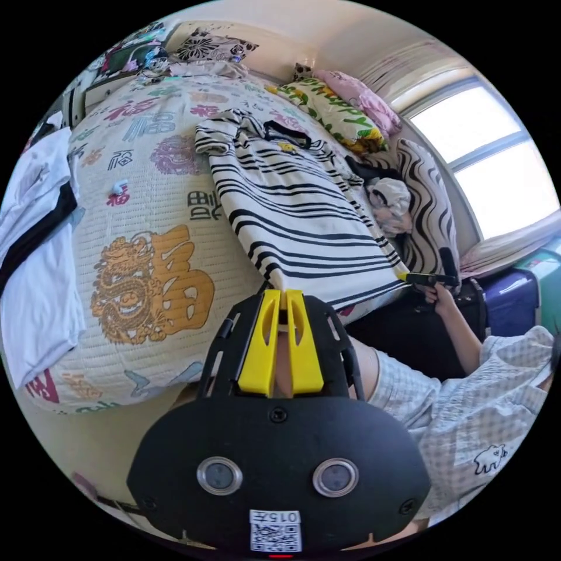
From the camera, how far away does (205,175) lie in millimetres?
281

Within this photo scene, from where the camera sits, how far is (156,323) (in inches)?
7.37

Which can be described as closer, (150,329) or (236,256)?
(150,329)

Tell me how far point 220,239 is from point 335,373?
274 millimetres

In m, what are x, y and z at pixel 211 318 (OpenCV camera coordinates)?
(-0.110, 0.050, 0.233)

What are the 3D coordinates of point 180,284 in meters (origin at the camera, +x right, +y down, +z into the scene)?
(-0.157, -0.001, 0.221)

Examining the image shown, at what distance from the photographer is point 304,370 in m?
0.066

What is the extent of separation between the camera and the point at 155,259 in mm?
209

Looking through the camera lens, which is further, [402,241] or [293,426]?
[402,241]

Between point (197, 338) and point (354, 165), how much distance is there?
102.7cm

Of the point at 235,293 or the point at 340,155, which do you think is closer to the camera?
the point at 235,293

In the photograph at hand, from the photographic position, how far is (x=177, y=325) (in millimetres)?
202

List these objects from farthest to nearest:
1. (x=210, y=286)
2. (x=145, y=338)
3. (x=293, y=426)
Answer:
(x=210, y=286) → (x=145, y=338) → (x=293, y=426)

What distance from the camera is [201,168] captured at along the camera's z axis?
278 millimetres

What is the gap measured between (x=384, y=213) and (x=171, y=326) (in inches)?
35.06

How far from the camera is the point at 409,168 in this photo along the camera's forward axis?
649mm

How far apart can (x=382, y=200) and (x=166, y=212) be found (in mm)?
855

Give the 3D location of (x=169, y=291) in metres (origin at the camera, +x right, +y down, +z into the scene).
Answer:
(-0.171, 0.009, 0.209)

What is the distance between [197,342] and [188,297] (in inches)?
2.70

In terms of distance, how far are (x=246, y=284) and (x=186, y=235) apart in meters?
0.134

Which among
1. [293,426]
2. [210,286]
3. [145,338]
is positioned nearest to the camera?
[293,426]

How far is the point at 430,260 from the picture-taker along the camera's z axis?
55.8 cm

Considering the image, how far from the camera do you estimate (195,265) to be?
24.0cm
